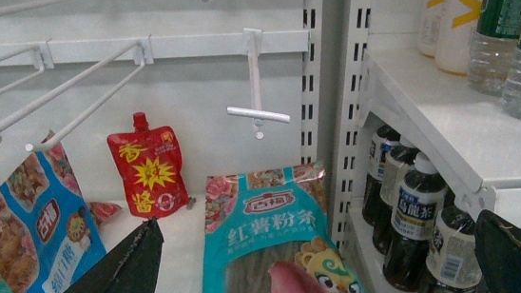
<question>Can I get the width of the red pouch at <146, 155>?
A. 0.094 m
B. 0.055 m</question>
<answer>A</answer>
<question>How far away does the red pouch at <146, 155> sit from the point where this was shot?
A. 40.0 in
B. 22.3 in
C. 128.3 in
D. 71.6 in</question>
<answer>B</answer>
